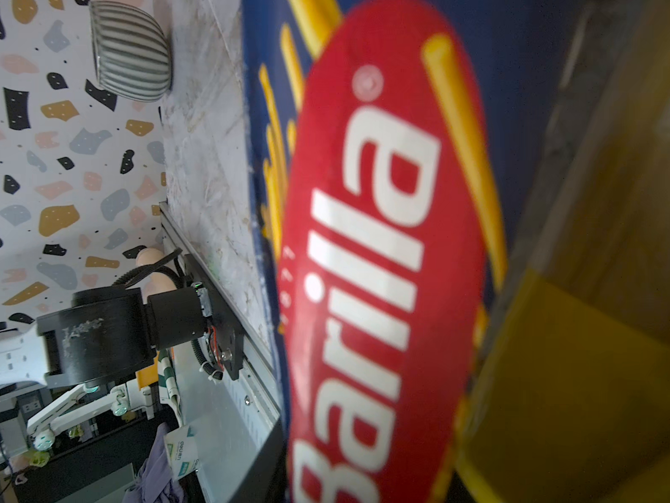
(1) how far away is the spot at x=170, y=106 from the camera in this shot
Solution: around 43 cm
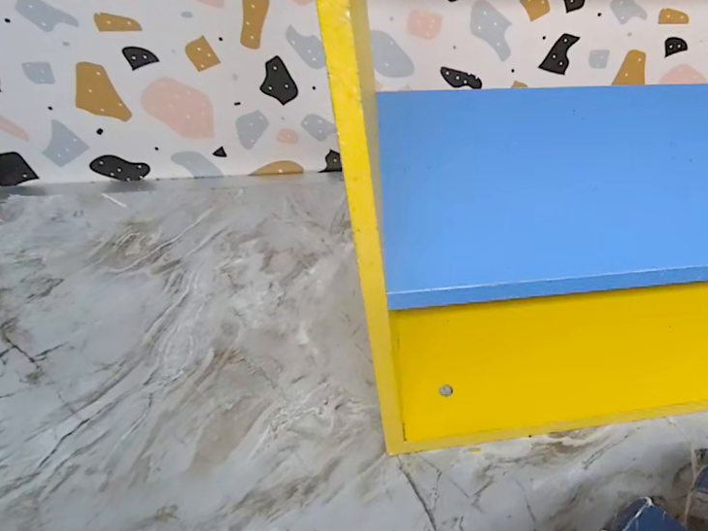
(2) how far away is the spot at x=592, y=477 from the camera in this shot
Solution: around 41 cm
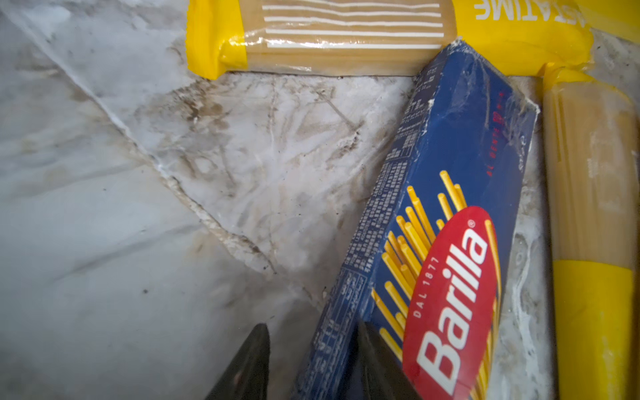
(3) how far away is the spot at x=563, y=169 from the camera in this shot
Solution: around 16 cm
